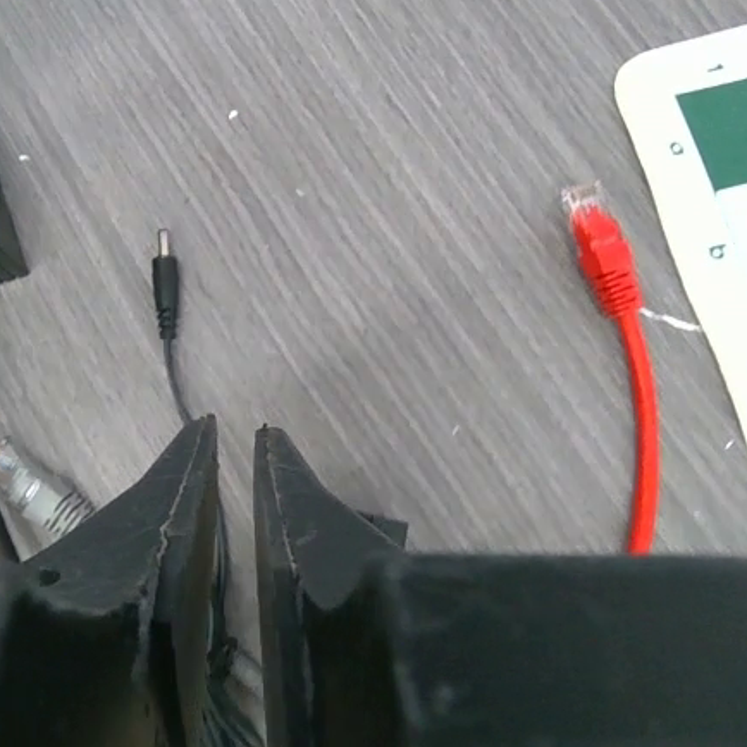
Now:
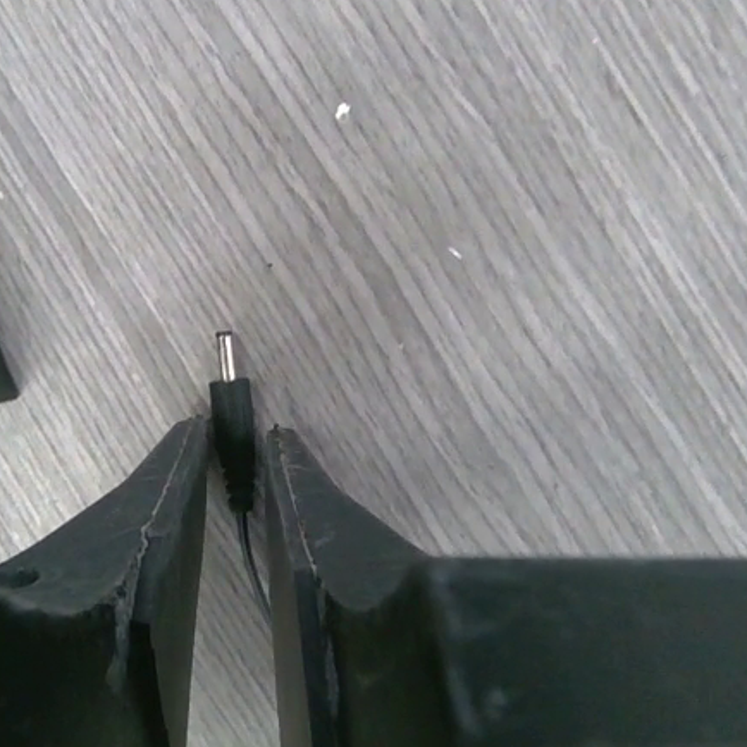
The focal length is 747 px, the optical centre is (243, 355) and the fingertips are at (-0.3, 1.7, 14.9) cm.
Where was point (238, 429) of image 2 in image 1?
[164, 289]
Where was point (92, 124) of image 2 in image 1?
[85, 121]
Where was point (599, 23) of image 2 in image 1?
[382, 69]
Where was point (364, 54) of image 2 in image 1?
[245, 84]
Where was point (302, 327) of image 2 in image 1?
[206, 235]
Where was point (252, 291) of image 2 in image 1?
[176, 213]
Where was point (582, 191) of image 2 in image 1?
[376, 159]
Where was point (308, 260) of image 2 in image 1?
[211, 196]
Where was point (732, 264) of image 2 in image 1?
[468, 201]
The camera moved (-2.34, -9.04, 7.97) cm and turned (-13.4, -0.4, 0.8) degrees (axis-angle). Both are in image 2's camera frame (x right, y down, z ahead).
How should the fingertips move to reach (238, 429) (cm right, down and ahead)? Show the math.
Match in image 1: (164, 289)
Lens distortion: small
Without the rotation = (164, 289) rotated by (13.4, 0.4, -0.8) degrees = (163, 107)
Shift in y = 107 - 429 = -322 px
Pixels from centre = 107 - 355 = -248 px
Depth = (focal length * move down - pixels from centre * move ahead) / shift = (747 * (-9.04) - (-248) * 7.97) / (-322) = (-6752.88 - (-1976.56)) / (-322) = -4776.32 / (-322) = 14.8 cm
Right of the camera = (x - centre x) * depth / focal length = (238 - 243) * 14.8 / 747 = -0.1 cm
Down from the camera = (y - centre y) * depth / focal length = (429 - 355) * 14.8 / 747 = 1.5 cm
Offset = (right, down, depth) - fingertips = (-0.1, 1.5, 14.8) - (-0.3, 1.7, 14.9) = (0.2, -0.2, -0.1) cm
Between the fingers? yes
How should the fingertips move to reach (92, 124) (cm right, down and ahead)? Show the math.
Match in image 1: (85, 121)
Lens distortion: small
Without the rotation = (85, 121) rotated by (13.4, 0.4, -0.8) degrees = (68, -87)
Shift in y = -87 - 124 = -211 px
Pixels from centre = -87 - 355 = -442 px
Depth = (focal length * move down - pixels from centre * move ahead) / shift = (747 * (-9.04) - (-442) * 7.97) / (-211) = (-6752.88 - (-3522.74)) / (-211) = -3230.14 / (-211) = 15.3 cm
Right of the camera = (x - centre x) * depth / focal length = (92 - 243) * 15.3 / 747 = -3.1 cm
Down from the camera = (y - centre y) * depth / focal length = (124 - 355) * 15.3 / 747 = -4.7 cm
Offset = (right, down, depth) - fingertips = (-3.1, -4.7, 15.3) - (-0.3, 1.7, 14.9) = (-2.8, -6.4, 0.4) cm
Between the fingers? no
